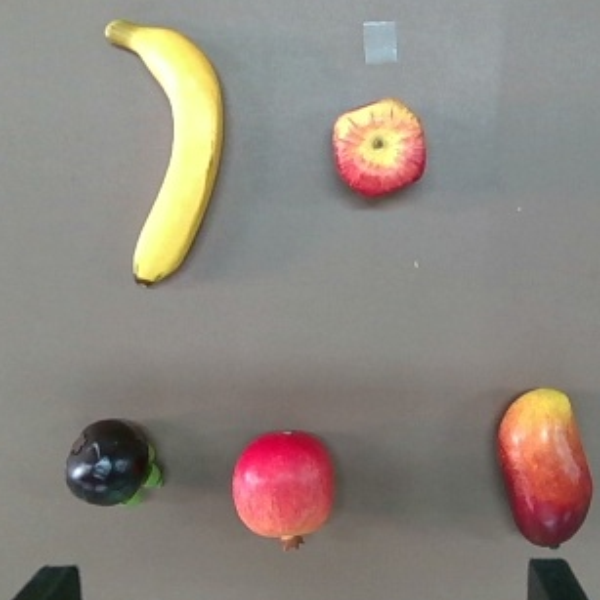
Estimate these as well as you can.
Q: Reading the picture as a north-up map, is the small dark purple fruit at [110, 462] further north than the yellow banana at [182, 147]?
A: no
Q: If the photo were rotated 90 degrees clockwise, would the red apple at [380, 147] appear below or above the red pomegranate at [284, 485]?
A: below
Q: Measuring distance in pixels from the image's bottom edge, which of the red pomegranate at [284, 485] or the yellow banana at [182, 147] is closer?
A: the red pomegranate
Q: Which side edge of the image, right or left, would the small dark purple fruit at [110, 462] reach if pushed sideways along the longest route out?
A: right
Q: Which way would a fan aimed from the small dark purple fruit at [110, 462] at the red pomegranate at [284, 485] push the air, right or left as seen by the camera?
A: right
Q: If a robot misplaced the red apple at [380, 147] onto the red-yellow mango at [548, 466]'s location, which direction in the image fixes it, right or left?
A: left
